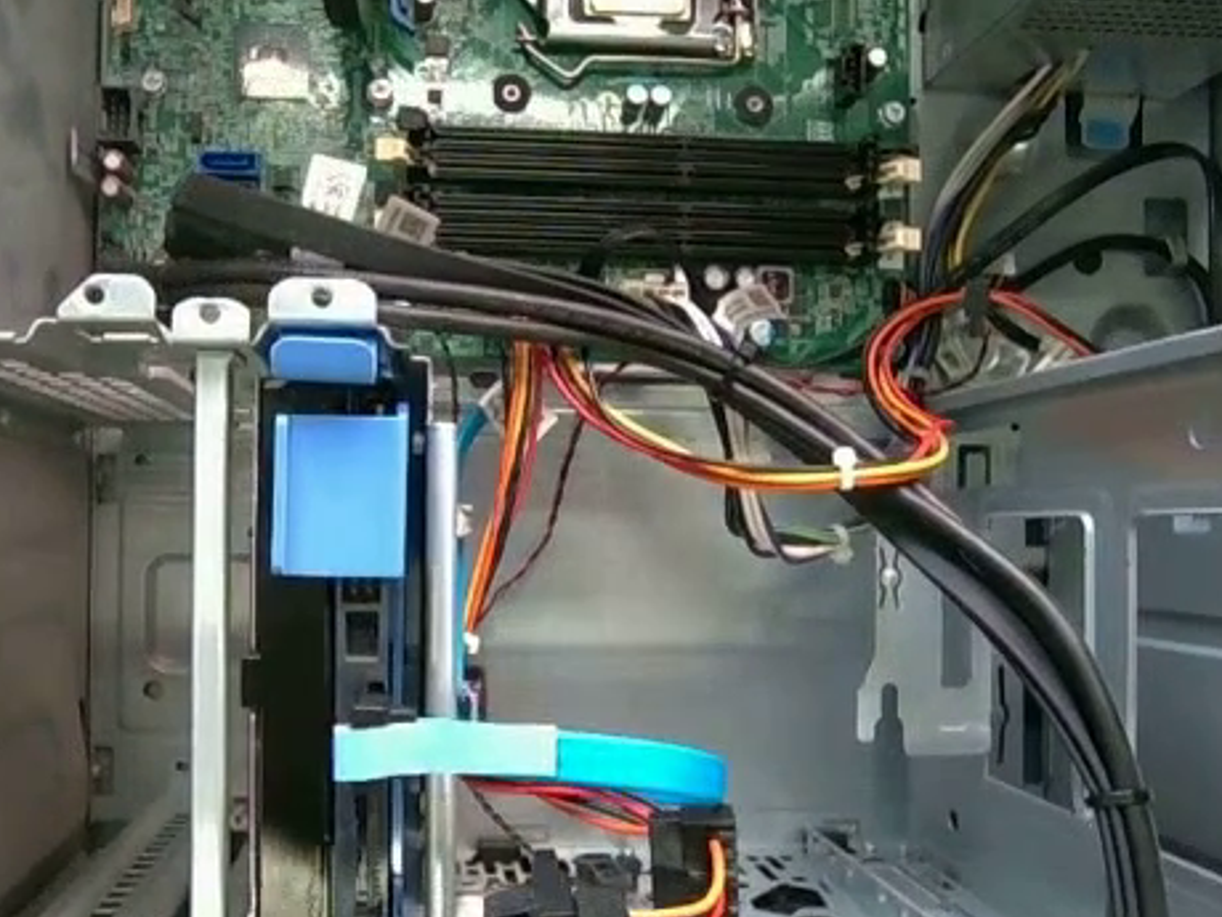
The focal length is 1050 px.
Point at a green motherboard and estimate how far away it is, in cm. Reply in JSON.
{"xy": [224, 54], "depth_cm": 30.9}
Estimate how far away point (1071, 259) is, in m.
0.337
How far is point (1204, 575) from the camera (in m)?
0.204
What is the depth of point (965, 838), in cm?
29.6
